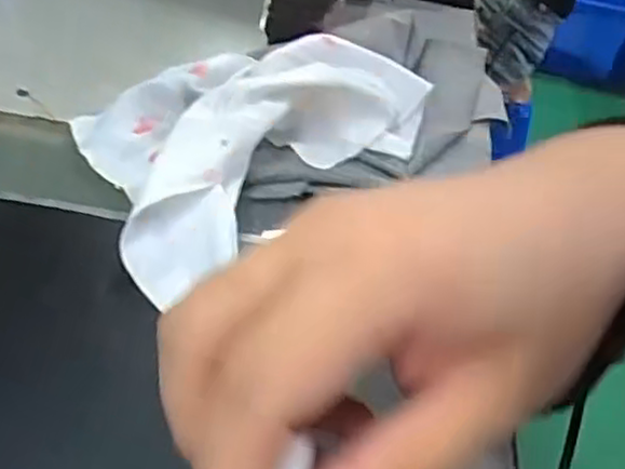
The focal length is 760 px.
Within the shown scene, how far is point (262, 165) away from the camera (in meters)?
0.355

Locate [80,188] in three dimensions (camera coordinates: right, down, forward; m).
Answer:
(-0.103, -0.020, 0.336)

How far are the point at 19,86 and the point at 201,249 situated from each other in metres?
0.169

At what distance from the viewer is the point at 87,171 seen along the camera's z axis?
344 millimetres

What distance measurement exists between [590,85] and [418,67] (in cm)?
228.2

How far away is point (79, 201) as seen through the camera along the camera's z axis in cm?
32.8

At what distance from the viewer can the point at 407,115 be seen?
1.283 feet

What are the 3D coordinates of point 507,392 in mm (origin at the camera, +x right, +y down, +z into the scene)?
(46, 38, 185)

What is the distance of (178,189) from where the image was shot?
1.028ft

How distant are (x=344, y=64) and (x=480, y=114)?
8.7 cm

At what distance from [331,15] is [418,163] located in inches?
4.25

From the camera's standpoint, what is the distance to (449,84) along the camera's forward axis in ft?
1.427

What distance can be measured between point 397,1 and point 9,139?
299 millimetres

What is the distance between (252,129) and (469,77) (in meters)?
0.172

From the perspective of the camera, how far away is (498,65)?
122.0cm

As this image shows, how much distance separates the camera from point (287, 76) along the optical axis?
0.369 meters

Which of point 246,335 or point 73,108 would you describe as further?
point 73,108

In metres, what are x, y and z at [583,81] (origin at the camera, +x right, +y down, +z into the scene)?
(0.877, -0.495, 2.525)

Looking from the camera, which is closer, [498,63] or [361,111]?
[361,111]

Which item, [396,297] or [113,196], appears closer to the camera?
[396,297]

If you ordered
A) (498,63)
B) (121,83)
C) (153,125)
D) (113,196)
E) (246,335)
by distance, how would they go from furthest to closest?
(498,63)
(121,83)
(153,125)
(113,196)
(246,335)

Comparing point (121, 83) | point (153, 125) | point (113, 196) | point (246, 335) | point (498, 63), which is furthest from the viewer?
point (498, 63)

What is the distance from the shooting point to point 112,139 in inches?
14.15
